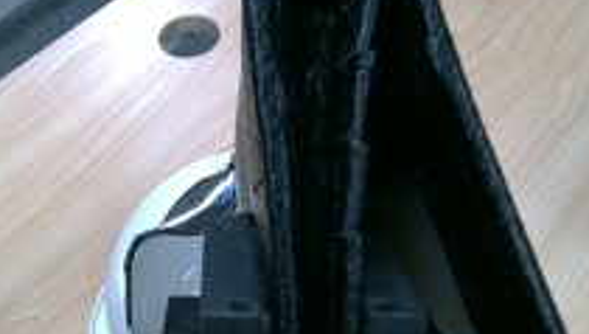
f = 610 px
The picture puts point (537, 29) at a depth of 49.4 cm.
The range from the camera to point (424, 239) is 10.5 cm.
In this image, the depth of point (309, 262) is roughly 8.7 cm.
In this image, the depth of point (119, 150) is roughly 42.1 cm.
